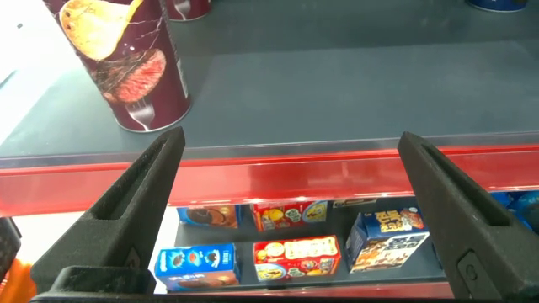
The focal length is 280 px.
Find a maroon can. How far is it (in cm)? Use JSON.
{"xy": [114, 29], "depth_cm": 16.9}
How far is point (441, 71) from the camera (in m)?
0.266
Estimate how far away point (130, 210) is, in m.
0.081
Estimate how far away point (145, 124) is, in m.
0.222
